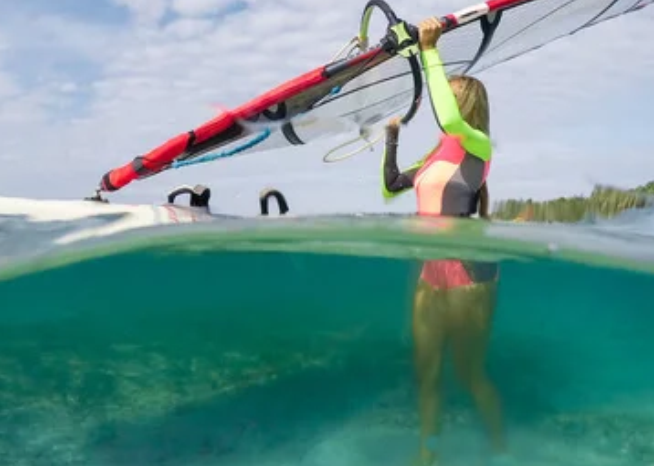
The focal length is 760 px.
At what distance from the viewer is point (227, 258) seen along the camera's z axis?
7.73 metres

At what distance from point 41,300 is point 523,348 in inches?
215

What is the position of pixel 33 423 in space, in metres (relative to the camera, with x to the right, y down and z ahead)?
(-2.48, 1.61, 6.36)

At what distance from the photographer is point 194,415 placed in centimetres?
657

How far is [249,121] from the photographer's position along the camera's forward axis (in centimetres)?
767

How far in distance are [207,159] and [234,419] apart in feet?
10.1

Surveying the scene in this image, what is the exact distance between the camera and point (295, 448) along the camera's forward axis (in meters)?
6.14

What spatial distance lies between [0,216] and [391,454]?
17.2 ft

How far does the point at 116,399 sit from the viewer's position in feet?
23.2

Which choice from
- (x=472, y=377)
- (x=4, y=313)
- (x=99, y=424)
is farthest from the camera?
(x=4, y=313)

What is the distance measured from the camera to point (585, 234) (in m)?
7.31

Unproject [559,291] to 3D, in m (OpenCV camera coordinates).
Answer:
(2.40, 0.59, 8.17)

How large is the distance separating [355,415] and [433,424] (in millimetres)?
1587

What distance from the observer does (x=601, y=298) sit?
829 cm

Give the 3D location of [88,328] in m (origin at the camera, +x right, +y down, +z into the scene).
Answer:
(-2.68, 1.07, 8.43)

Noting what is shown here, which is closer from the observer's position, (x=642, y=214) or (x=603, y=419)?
(x=603, y=419)

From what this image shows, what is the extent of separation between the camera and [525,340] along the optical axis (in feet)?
30.4

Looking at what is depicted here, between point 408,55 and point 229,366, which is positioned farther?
point 229,366

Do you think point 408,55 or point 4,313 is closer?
point 408,55

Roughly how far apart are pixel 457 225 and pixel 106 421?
3395 mm

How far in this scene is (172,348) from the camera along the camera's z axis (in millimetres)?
8598

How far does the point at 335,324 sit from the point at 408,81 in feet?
9.62

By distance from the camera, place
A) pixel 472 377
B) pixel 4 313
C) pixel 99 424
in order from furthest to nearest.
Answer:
pixel 4 313
pixel 99 424
pixel 472 377
